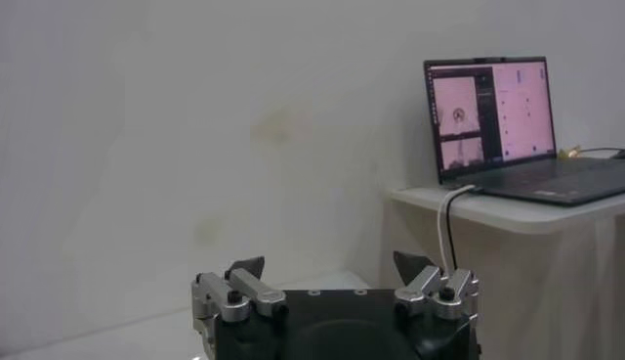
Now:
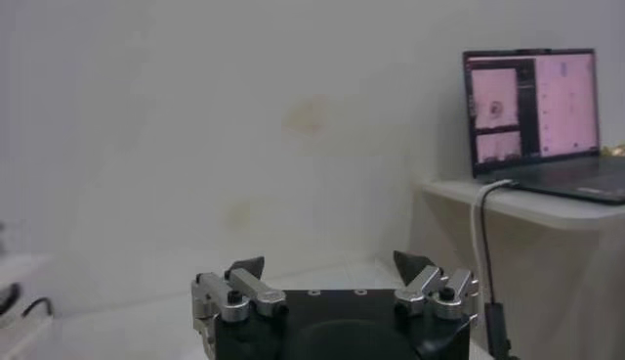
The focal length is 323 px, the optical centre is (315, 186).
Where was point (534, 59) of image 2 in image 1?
[491, 67]
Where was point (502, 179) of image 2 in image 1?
[467, 185]
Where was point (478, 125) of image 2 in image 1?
[441, 132]
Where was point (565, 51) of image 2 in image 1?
[520, 59]
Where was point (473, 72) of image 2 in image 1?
[434, 81]
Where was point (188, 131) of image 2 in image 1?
[145, 146]
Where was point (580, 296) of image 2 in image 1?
[547, 295]
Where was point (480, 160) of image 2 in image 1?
[446, 167]
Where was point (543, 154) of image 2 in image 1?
[505, 158]
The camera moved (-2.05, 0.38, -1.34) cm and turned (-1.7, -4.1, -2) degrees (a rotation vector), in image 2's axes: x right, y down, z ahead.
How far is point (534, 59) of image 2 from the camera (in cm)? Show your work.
Same point in image 1: (491, 67)
Lens distortion: small
With the camera's turn undone = (491, 67) rotated by (1.7, 4.1, 2) degrees = (529, 57)
Shift in x = 529 - 534 = -5 px, too small to triangulate
Depth by eye ≈ 67.9 cm
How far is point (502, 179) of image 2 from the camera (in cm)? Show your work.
Same point in image 1: (467, 185)
Lens distortion: small
With the camera's turn undone = (467, 185) rotated by (1.7, 4.1, 2) degrees = (496, 181)
Shift in x = 496 - 502 = -6 px, too small to triangulate
Depth by eye ≈ 57.5 cm
